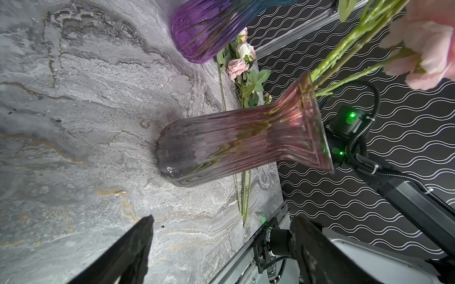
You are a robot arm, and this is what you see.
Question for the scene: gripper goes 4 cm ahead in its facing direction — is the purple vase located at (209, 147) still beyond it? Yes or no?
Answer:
yes
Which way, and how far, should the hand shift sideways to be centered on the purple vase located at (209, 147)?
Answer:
0.018 m left or so.
